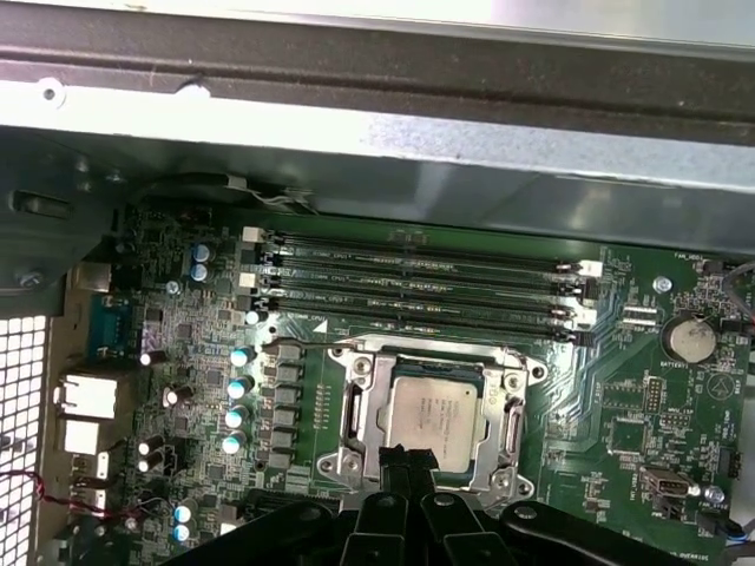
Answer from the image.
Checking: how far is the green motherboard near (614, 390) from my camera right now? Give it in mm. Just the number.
216
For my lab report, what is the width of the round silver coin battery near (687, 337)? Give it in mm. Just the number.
21
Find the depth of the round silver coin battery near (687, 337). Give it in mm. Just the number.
208
